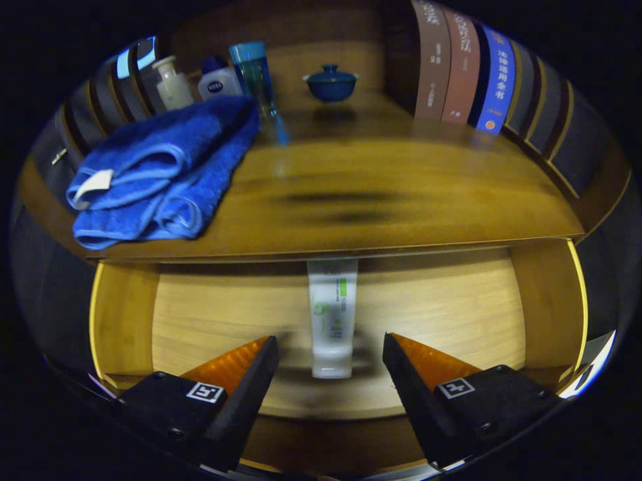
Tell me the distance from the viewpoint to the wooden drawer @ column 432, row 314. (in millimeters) ~198 millimeters
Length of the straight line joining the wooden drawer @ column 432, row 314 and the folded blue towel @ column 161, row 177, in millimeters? ~278 millimeters
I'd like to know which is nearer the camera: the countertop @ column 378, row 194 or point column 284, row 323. the countertop @ column 378, row 194
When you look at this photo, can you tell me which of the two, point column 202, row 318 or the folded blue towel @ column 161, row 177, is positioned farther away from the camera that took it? point column 202, row 318
